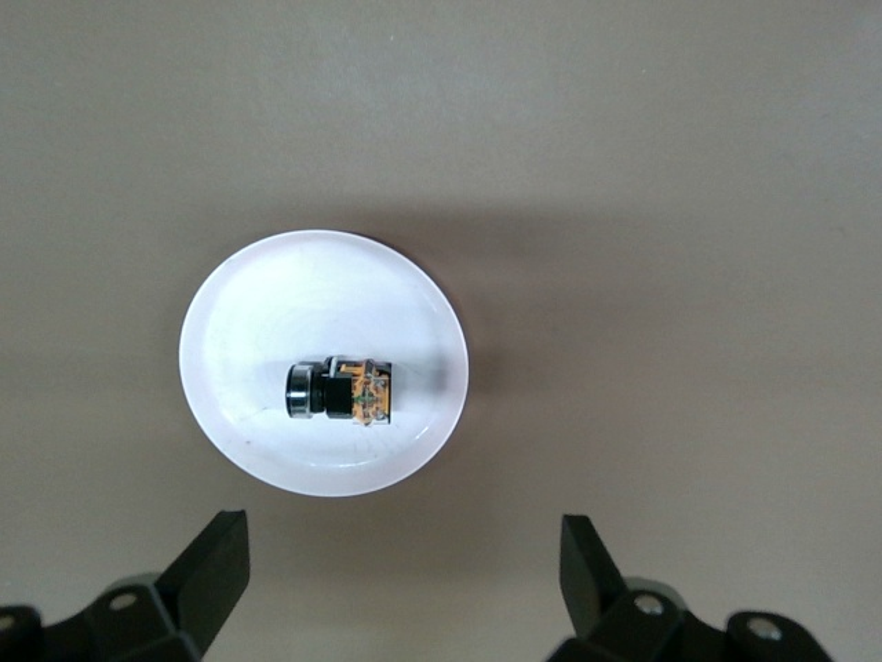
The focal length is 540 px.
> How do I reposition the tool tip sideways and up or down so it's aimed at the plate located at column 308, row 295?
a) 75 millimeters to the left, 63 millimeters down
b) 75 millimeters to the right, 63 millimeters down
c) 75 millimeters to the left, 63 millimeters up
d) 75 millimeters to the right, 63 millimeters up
c
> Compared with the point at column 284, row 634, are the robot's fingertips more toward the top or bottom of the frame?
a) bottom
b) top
b
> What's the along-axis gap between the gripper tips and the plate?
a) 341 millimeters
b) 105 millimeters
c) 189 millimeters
c
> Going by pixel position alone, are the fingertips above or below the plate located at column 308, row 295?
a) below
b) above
a
